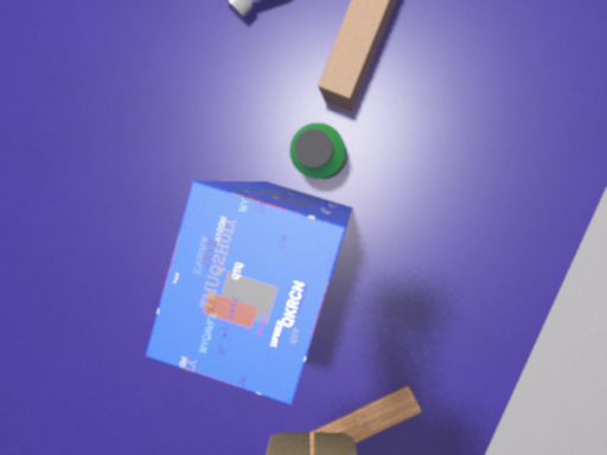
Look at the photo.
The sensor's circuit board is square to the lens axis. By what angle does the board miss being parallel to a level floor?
8°

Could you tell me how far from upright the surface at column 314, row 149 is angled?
90°

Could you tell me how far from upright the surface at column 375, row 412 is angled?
90°

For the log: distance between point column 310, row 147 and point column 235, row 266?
151 mm

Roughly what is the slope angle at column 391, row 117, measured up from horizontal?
0°

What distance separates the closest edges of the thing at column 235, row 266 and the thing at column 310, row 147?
17 mm

